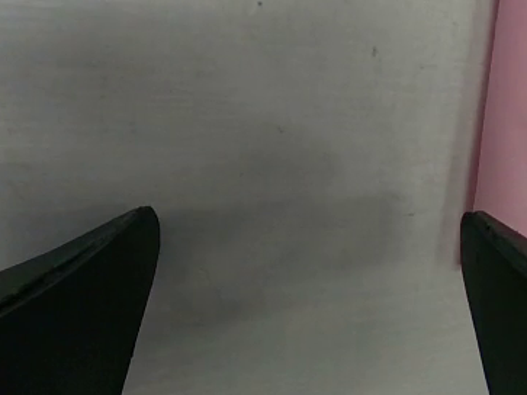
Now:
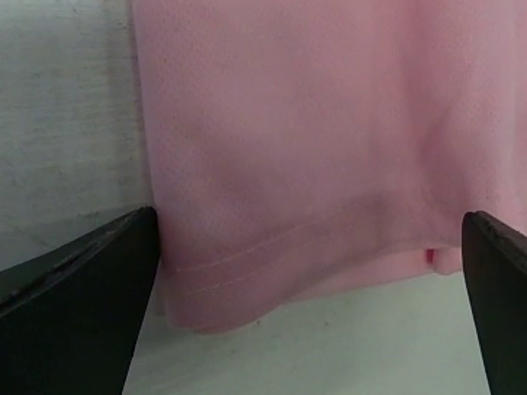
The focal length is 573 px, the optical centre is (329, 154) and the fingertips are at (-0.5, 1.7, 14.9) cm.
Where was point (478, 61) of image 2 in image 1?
out of view
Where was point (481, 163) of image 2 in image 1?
out of view
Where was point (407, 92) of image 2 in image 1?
out of view
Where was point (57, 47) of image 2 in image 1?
[438, 48]
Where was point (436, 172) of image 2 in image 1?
out of view
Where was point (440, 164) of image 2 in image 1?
out of view
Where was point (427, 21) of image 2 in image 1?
out of view
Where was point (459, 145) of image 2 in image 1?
out of view
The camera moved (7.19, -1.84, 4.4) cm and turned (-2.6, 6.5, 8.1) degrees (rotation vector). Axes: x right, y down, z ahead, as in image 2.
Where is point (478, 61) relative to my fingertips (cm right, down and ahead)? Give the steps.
In image 1: out of view, so can't triangulate
Estimated depth: about 17.1 cm
Right of the camera = (x - centre x) * depth / focal length = (478 - 329) * 17.1 / 573 = 4.4 cm
Down from the camera = (y - centre y) * depth / focal length = (61 - 154) * 17.1 / 573 = -2.8 cm
From the fingertips = (right, down, depth) - fingertips = (4.4, -2.8, 17.1) - (-0.5, 1.7, 14.9) = (4.9, -4.5, 2.2) cm
If I closed now, would that point be between the fingertips? no
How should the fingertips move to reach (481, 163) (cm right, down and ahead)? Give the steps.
In image 1: out of view, so can't triangulate
Estimated depth: about 17.6 cm
Right of the camera = (x - centre x) * depth / focal length = (481 - 329) * 17.6 / 573 = 4.7 cm
Down from the camera = (y - centre y) * depth / focal length = (163 - 154) * 17.6 / 573 = 0.3 cm
From the fingertips = (right, down, depth) - fingertips = (4.7, 0.3, 17.6) - (-0.5, 1.7, 14.9) = (5.2, -1.4, 2.7) cm
If I closed now, would that point be between the fingertips? no
